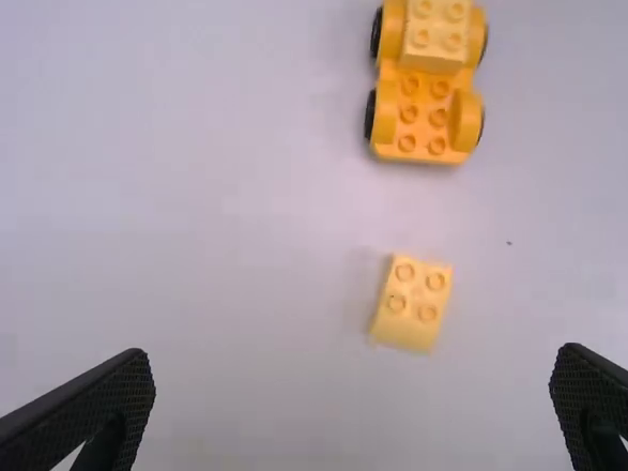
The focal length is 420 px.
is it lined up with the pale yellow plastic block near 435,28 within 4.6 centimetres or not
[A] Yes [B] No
[B]
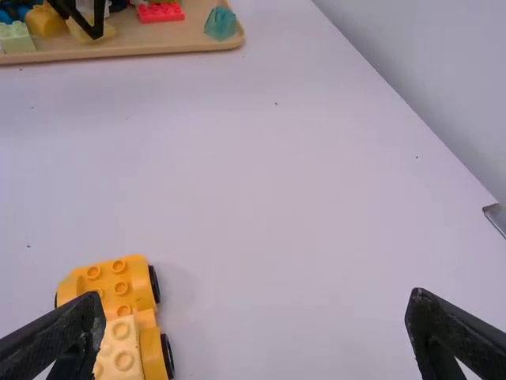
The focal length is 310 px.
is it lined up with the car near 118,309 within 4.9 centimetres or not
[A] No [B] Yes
[A]
